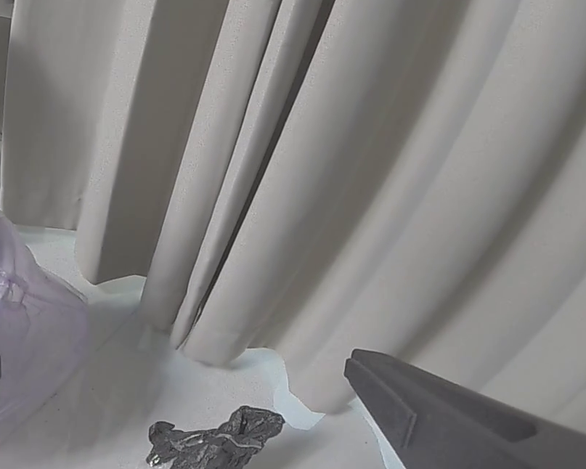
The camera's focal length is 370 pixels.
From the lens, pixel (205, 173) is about 0.411 m away.
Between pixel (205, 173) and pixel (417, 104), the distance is 0.250 m.
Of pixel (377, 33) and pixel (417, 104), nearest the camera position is pixel (377, 33).
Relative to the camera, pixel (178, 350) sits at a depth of 0.582 m.
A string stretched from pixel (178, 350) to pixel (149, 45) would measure 0.457 m.
